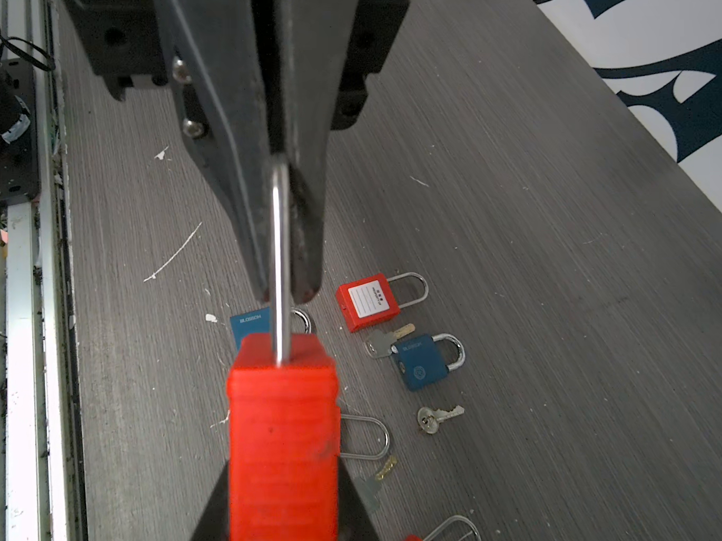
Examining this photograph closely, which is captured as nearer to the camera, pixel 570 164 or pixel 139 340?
pixel 139 340

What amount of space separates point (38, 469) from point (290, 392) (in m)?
0.301

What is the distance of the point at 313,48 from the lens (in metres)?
0.082

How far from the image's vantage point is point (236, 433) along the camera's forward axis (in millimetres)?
61

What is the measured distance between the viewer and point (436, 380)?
0.328m

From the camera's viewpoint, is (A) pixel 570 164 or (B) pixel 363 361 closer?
(B) pixel 363 361

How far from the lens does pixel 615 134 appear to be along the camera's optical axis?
540 millimetres

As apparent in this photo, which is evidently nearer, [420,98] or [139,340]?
[139,340]

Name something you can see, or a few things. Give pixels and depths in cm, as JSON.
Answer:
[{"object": "steel shackle", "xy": [280, 227], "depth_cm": 7.6}, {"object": "red padlock", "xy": [280, 416], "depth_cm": 6.4}]

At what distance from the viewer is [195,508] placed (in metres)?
0.244

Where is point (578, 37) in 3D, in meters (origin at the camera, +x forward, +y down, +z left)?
(0.617, -0.327, -0.312)

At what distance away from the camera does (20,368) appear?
0.786ft

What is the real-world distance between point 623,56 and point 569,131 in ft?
0.502

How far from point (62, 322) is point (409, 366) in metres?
0.307

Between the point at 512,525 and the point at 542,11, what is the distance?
678 mm

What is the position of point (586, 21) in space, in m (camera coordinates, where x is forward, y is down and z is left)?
(0.605, -0.341, -0.316)

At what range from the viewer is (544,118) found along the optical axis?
0.525m

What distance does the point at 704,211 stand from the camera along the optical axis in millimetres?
512
